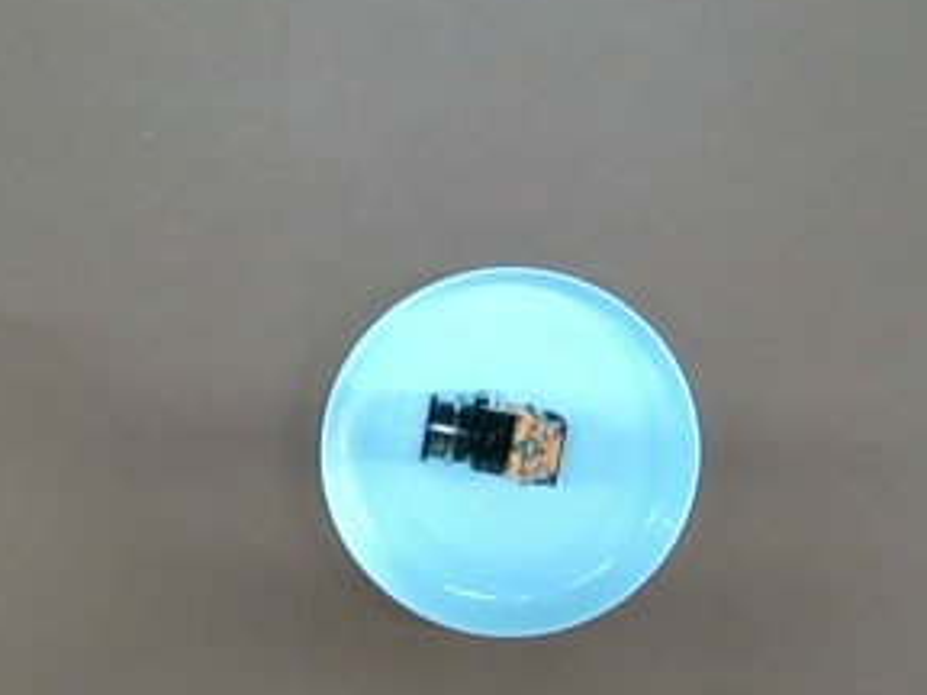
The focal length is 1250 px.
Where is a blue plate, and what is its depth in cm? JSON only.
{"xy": [481, 551], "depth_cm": 64.0}
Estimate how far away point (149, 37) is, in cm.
60.5
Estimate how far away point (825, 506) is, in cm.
63.1
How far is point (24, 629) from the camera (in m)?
0.656
